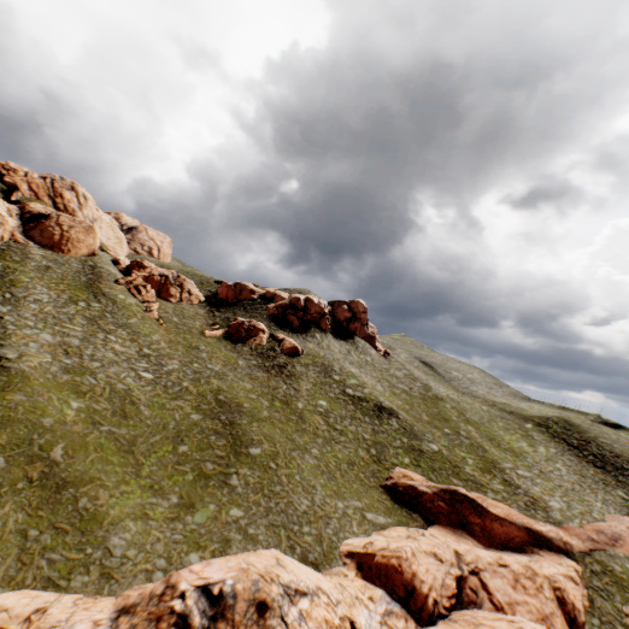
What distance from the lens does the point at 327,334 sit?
218 ft

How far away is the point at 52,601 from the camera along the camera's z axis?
2035 centimetres

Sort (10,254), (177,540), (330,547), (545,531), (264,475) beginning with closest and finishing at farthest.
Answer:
(177,540) < (330,547) < (264,475) < (545,531) < (10,254)

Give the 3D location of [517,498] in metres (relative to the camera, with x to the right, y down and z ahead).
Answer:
(22.46, 20.21, 42.65)

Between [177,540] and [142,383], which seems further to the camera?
[142,383]

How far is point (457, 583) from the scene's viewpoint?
2778 centimetres

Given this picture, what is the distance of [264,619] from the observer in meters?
17.3

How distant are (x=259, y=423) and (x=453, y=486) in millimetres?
20087

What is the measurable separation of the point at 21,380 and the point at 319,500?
1024 inches

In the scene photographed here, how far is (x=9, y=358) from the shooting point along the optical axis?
3404 cm

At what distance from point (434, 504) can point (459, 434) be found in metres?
18.4

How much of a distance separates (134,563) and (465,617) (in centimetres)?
2061

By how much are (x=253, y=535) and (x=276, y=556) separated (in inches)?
260

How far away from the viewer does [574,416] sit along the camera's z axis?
69.6 meters

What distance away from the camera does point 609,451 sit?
57656 mm

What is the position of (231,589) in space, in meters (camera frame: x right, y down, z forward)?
(-3.59, 12.16, 17.91)

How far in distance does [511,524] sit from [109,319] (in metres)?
47.8

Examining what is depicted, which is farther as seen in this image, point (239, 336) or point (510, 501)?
point (239, 336)

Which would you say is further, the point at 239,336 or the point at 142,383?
the point at 239,336

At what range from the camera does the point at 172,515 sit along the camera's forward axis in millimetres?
27761

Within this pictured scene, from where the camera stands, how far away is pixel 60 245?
56633 mm

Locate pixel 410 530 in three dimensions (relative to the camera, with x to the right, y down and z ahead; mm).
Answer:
(7926, 17665, 32205)

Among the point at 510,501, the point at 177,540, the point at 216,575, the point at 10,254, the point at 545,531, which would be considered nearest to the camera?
the point at 216,575
